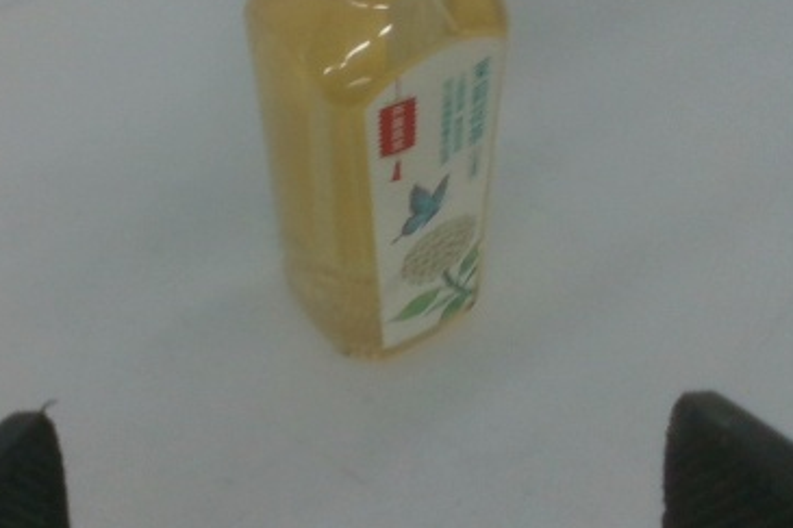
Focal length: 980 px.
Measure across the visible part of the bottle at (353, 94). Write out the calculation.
Actual span ≈ 6.5 cm
Opposite edges: (259, 94), (498, 94)
Span in the image = 498 - 259 = 239 px
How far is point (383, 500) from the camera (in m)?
0.302
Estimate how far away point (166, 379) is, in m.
0.335
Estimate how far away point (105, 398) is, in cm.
33.2
